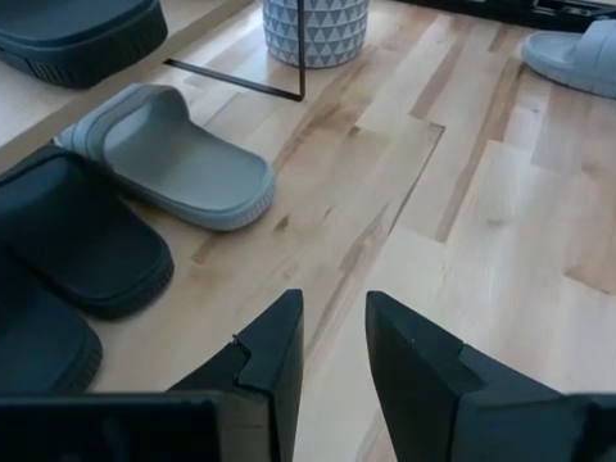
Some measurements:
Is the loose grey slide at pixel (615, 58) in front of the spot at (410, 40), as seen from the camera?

Yes

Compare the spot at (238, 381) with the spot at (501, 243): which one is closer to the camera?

The spot at (238, 381)

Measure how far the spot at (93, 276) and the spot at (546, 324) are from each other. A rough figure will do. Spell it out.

Thirty-two centimetres

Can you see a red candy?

No

